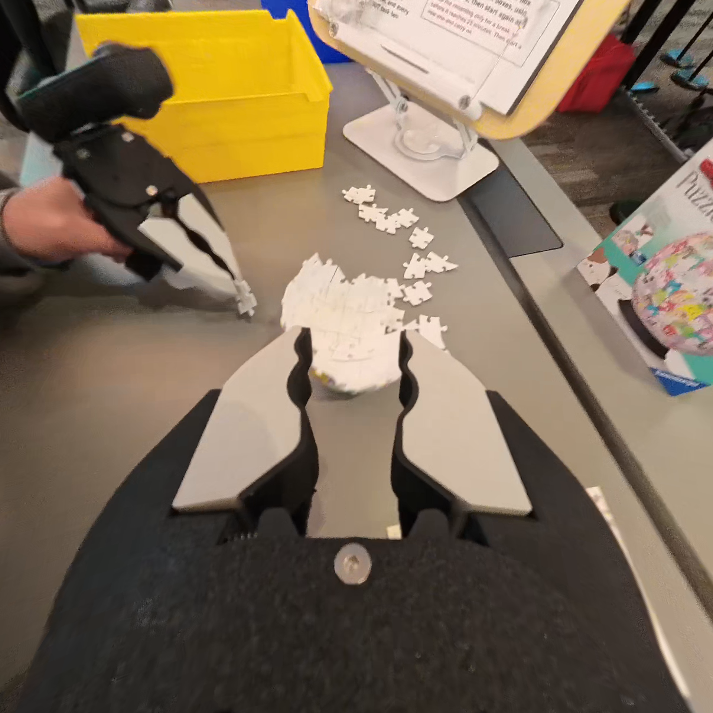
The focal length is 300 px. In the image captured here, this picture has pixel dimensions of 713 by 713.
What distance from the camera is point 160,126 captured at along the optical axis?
13.39 inches

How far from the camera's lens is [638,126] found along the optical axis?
1.883m

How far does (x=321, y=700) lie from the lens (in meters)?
0.037

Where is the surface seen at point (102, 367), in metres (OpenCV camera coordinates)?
(-0.255, 0.011, 0.300)

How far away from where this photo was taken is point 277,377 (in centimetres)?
9.5

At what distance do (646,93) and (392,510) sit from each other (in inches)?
129.97

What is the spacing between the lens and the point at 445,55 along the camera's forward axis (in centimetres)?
31.8

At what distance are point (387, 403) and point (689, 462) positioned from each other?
316 mm

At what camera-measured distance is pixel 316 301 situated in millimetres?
290

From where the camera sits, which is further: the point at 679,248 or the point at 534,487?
the point at 679,248

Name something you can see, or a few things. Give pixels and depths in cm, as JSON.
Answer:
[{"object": "ball", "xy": [352, 327], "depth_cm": 30.4}, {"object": "tablet stand", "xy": [424, 154], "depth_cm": 47.3}, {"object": "puzzle box", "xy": [663, 297], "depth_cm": 32.2}, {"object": "yellow bin", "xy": [231, 100], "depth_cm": 33.8}]

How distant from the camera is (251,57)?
1.512 ft

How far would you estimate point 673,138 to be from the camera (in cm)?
181.1

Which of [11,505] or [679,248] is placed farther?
[679,248]

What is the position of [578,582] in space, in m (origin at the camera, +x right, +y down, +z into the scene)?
(0.038, 0.038, 0.051)

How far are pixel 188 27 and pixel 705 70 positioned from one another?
3793 millimetres

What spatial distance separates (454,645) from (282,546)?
2.9cm

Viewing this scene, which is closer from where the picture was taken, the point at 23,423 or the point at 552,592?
the point at 552,592
